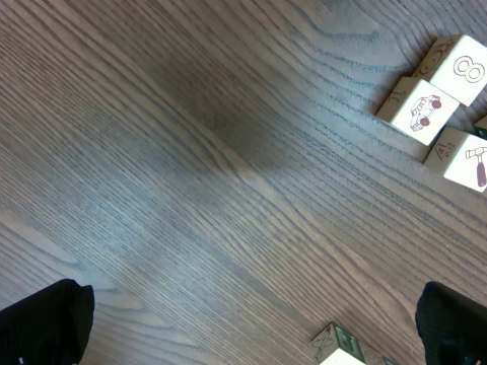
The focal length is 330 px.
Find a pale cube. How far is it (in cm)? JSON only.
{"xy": [460, 65], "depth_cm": 18.8}
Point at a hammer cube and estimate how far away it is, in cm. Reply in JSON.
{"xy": [467, 157], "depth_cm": 20.7}
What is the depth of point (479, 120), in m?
0.227
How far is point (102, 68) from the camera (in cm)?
22.5
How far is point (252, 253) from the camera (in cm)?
27.0
